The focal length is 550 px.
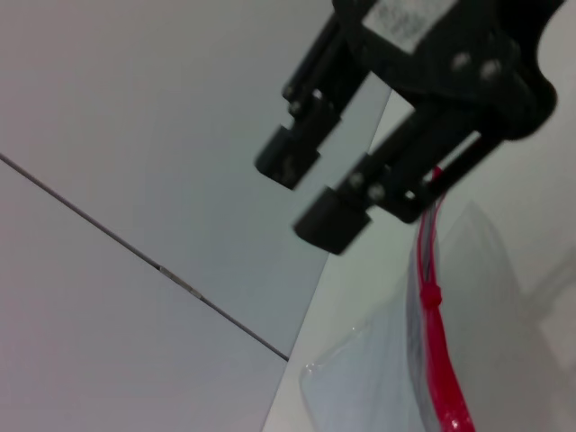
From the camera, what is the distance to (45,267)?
0.37 meters

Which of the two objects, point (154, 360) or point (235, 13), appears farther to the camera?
point (235, 13)

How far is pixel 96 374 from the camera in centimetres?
38.7

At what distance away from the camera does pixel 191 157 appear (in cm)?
45.9

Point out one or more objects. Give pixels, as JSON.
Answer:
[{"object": "knob", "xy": [433, 295]}, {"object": "strip", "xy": [438, 361]}]

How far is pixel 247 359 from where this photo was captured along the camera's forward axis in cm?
48.2

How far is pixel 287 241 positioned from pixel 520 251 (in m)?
0.21

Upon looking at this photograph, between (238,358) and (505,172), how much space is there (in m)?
0.28

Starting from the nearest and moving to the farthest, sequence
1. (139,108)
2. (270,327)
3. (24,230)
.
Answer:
(24,230) → (139,108) → (270,327)

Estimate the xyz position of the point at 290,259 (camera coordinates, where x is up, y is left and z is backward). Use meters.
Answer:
(-0.040, -0.008, -0.531)

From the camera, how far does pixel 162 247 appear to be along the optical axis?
432mm

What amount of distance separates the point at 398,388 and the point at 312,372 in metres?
0.09

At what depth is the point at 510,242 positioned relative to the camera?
43.5 cm

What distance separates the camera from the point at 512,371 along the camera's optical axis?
372mm

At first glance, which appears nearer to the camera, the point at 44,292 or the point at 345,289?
the point at 44,292

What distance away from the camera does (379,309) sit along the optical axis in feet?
1.60

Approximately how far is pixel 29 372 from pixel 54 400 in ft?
0.09

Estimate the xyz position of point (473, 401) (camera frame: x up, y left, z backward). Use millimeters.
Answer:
(-126, -131, -378)
